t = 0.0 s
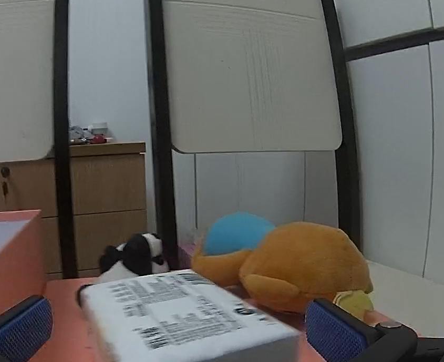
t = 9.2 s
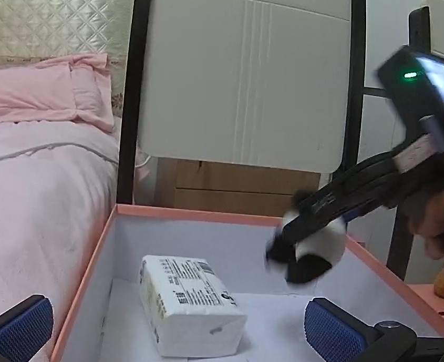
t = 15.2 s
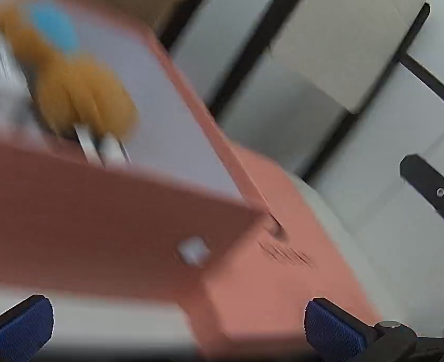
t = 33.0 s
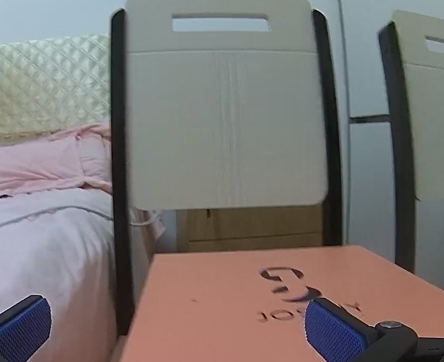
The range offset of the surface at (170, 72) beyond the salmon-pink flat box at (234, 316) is 9.4 inches.
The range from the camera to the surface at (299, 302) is 13.3 inches.
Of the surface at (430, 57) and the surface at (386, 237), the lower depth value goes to the surface at (430, 57).
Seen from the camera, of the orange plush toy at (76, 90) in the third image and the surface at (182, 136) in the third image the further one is the surface at (182, 136) in the third image.
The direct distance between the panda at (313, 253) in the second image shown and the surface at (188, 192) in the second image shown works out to 27.3 inches.
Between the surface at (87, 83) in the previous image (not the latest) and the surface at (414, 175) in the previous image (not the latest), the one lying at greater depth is the surface at (87, 83) in the previous image (not the latest).
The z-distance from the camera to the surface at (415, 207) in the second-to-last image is 27.1 inches.
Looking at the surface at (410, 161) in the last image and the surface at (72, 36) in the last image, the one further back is the surface at (72, 36) in the last image.
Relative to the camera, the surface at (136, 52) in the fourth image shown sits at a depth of 21.6 inches.
